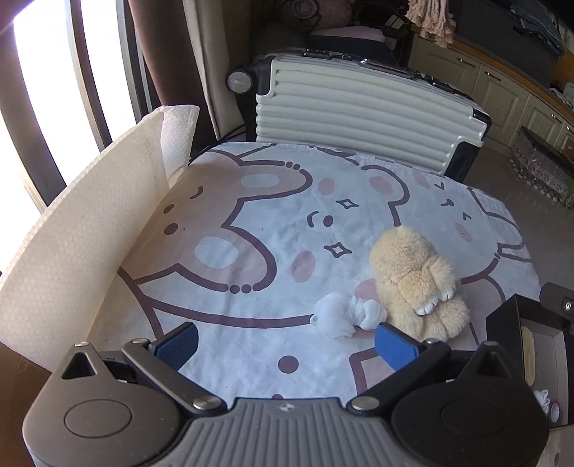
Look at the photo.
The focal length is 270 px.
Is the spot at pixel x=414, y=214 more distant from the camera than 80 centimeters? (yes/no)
no
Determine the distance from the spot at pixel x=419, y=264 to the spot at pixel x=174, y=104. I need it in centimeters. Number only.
49.8
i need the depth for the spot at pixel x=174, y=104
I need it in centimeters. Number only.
41.8
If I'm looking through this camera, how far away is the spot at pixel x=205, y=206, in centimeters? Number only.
40.9
